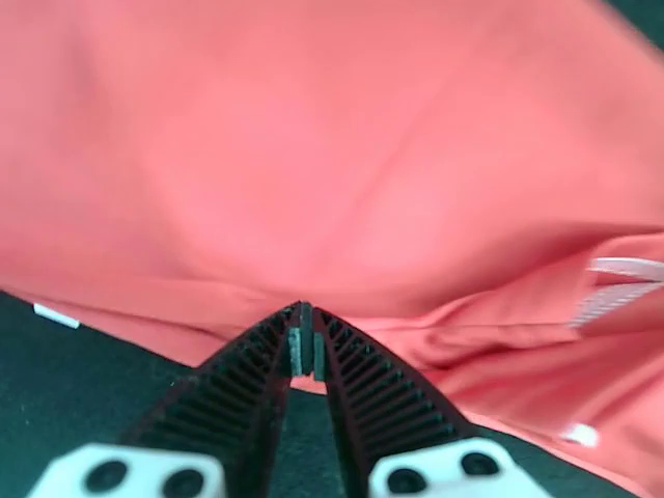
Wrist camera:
Would you say the spot at x=501, y=89 sits under 28 centimetres away from the camera?
Answer:
Yes
Would you say the spot at x=210, y=110 sits under 20 centimetres away from the camera?
Answer:
Yes
Would you say the spot at x=465, y=350 sits under 6 centimetres away from the camera?
Answer:
No
Would you say the spot at x=469, y=451 sits under 4 centimetres away from the camera?
Answer:
No
Would you say the spot at x=189, y=150 sits under 6.7 centimetres away from the camera?
Answer:
No
